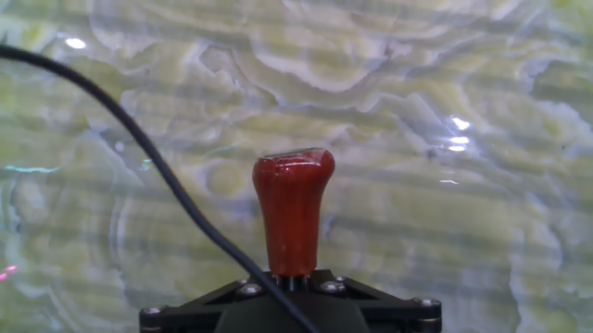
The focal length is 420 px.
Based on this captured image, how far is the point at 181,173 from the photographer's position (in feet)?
1.017

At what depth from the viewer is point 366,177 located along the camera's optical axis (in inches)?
12.27

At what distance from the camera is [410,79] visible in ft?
0.996

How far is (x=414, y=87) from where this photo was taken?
304mm

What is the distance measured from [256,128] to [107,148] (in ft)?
0.361

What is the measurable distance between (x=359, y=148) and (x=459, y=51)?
9.9 centimetres

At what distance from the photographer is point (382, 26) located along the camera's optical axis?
0.981 ft

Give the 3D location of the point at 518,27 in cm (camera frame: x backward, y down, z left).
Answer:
(-30.0, -9.7, -15.6)

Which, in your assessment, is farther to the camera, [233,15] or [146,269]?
[146,269]

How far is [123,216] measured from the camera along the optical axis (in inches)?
12.35

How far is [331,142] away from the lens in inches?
12.14

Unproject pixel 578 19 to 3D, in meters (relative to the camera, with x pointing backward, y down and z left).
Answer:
(-0.300, -0.102, -0.200)

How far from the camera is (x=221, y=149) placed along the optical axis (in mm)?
308

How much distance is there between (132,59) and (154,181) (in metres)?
0.089

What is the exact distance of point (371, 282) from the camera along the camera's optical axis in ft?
1.054

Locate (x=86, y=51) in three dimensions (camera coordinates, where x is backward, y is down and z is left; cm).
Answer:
(-29.9, -7.9, 15.1)

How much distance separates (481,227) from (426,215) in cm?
4.2

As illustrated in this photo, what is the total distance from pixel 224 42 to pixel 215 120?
0.056 metres

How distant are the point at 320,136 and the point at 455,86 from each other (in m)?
0.104
